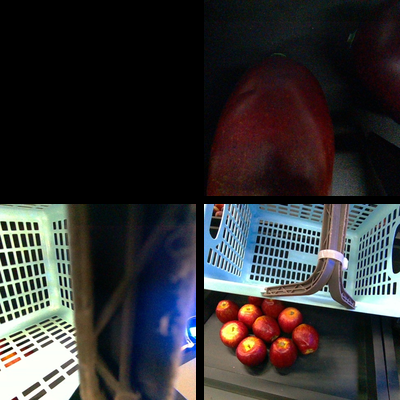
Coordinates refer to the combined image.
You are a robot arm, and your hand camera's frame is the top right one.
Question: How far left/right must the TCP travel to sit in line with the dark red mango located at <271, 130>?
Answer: left 12mm

